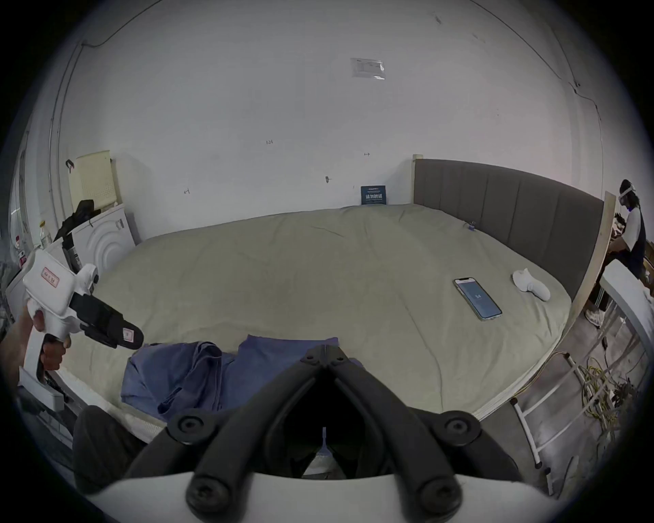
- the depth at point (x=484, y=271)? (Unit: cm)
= 43.0
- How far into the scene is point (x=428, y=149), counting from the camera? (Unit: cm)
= 111.0
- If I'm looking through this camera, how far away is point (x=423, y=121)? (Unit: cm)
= 100.7
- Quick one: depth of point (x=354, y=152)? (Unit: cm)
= 109.0
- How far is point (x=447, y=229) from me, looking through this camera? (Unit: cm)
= 66.7
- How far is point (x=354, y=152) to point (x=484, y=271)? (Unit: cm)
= 101.4
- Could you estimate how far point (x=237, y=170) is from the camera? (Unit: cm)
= 104.6
